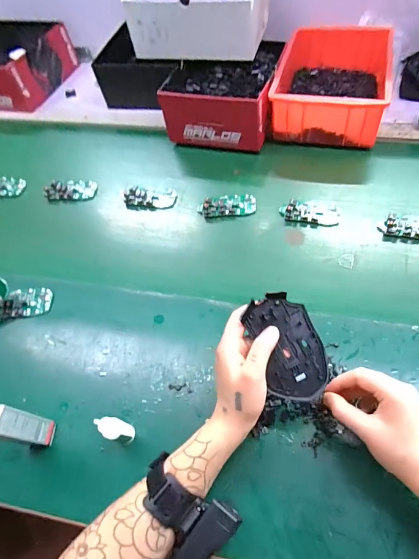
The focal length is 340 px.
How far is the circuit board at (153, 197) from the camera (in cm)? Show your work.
Endpoints: (123, 196), (176, 201)
Real size ≈ 9.5 cm
Size in the image = √((176 − 123)² + (201 − 196)²) = 53 px
Depth = focal length × real size / size in the image = 340 × 9.5 / 53 = 60.9 cm
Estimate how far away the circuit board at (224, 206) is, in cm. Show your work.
Endpoints: (198, 208), (256, 204)
Real size ≈ 10.0 cm
Size in the image = √((256 − 198)² + (208 − 204)²) = 58 px
Depth = focal length × real size / size in the image = 340 × 10.0 / 58 = 58.6 cm
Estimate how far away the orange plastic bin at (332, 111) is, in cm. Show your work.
Endpoints: (269, 89), (393, 88)
Real size ≈ 24.2 cm
Size in the image = √((393 − 269)² + (89 − 88)²) = 124 px
Depth = focal length × real size / size in the image = 340 × 24.2 / 124 = 66.4 cm
